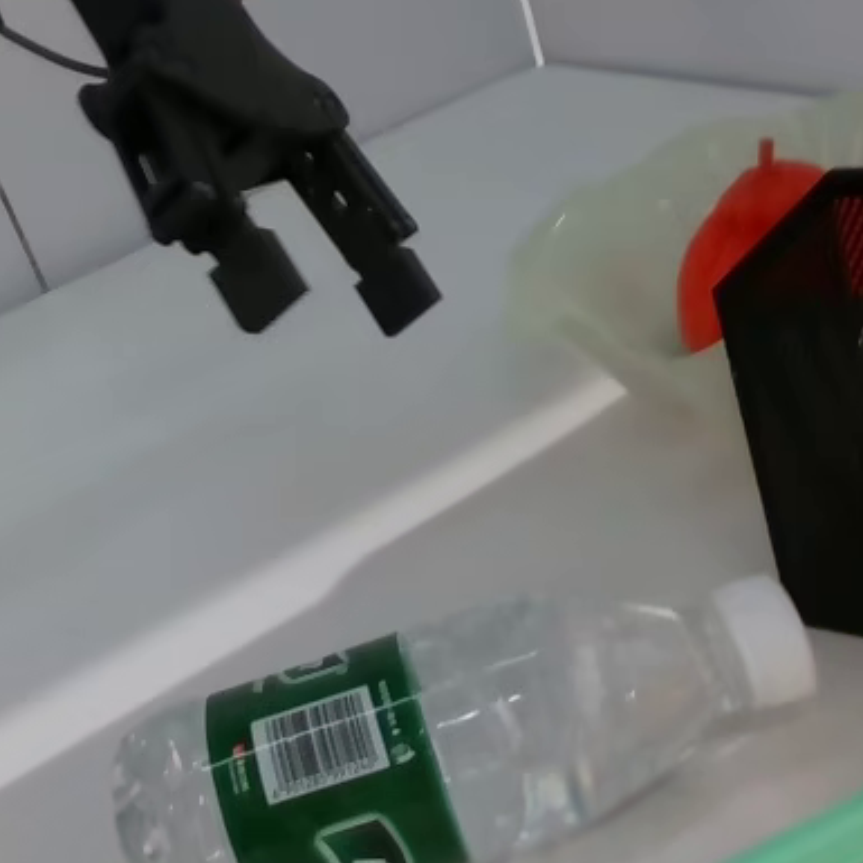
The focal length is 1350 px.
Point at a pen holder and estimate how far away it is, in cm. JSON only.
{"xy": [841, 310], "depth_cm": 33.5}
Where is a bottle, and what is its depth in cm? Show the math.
Position in the image: (469, 738)
Edge pixels: (123, 851), (804, 631)
Apparent size = √((804 − 123)² + (851 − 631)²) = 716 px
Actual size ≈ 17.8 cm
Distance = focal length × actual size / apparent size = 1350 × 17.8 / 716 = 33.6 cm
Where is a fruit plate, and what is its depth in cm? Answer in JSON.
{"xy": [597, 267], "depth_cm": 58.4}
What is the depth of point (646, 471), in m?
0.493
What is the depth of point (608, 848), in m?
0.348
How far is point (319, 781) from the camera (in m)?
0.332
